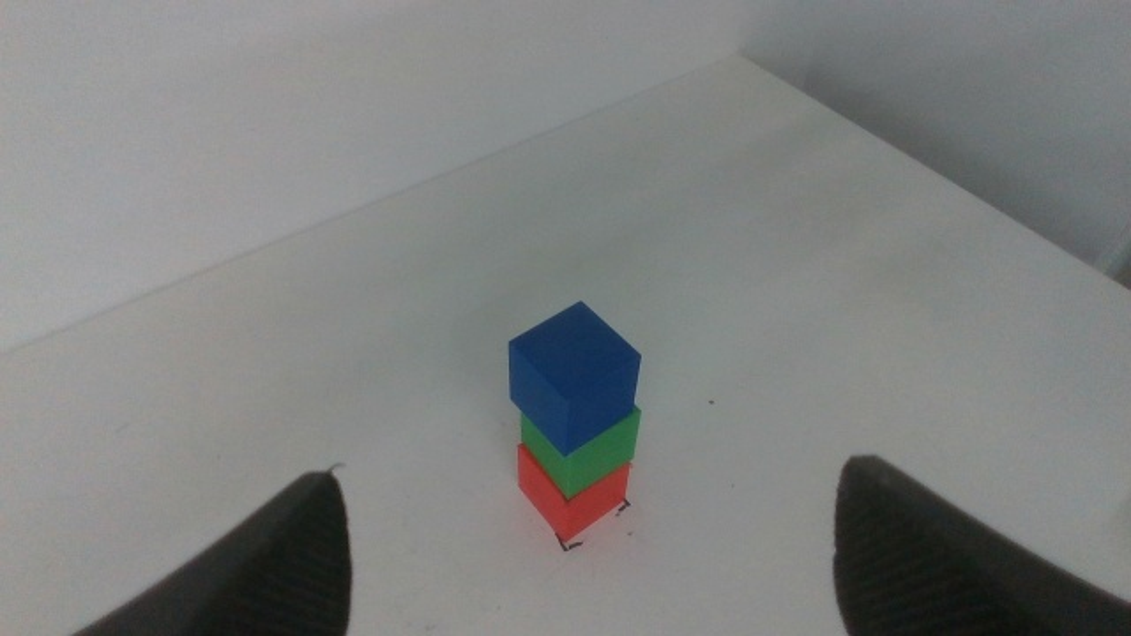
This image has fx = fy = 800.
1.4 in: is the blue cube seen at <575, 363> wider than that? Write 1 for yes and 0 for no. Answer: 1
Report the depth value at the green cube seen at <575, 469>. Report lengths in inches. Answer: 17.6 in
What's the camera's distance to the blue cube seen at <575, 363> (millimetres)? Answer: 406 mm
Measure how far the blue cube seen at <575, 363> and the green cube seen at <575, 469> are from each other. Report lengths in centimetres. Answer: 7.3 cm
